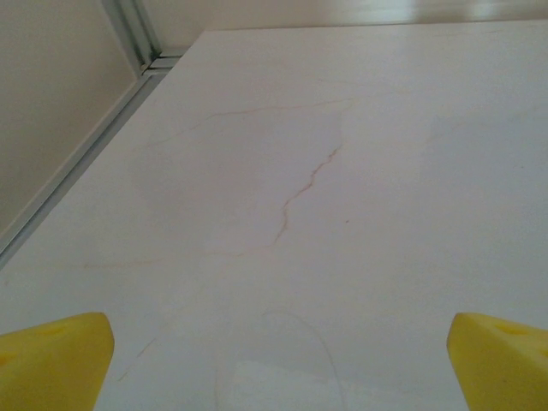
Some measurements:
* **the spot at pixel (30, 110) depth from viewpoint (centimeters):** 32.8
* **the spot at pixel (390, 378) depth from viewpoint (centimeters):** 15.3
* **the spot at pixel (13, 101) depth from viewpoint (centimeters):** 31.2
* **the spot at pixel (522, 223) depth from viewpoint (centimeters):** 19.5
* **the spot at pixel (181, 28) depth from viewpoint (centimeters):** 45.3
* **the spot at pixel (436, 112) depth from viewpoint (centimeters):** 27.2
